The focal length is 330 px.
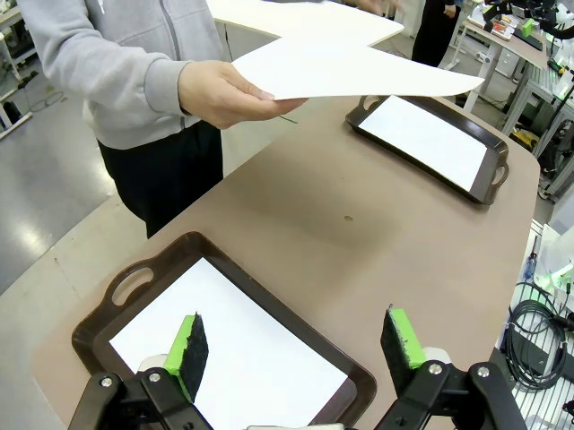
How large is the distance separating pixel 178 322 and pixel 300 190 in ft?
1.089

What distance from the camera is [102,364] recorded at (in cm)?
41.2

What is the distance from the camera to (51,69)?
0.381 m

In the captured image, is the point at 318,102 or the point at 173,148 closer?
the point at 173,148

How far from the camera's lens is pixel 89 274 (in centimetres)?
142.6

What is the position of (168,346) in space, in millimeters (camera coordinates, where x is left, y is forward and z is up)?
(173, 438, -191)

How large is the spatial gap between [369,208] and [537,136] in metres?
2.270

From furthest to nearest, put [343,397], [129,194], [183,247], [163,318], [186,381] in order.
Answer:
[129,194] → [183,247] → [163,318] → [343,397] → [186,381]

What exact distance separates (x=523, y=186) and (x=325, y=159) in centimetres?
52.7

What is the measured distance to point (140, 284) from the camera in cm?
49.2

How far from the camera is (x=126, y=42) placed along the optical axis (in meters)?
0.453

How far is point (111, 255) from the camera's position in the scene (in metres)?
1.492

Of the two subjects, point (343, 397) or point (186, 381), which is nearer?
point (186, 381)

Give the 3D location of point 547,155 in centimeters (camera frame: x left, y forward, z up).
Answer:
(-196.9, 181.7, 47.3)

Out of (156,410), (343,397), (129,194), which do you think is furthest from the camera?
(129,194)

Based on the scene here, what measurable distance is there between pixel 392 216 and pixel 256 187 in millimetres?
267

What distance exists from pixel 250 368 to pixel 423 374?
387 mm

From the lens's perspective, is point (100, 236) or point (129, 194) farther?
point (100, 236)

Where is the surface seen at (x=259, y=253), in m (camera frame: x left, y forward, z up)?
(0.041, 0.544, -0.060)

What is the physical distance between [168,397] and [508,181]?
854 millimetres

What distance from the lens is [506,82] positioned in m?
2.624

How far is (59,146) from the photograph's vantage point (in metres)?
1.966

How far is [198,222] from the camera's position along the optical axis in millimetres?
574
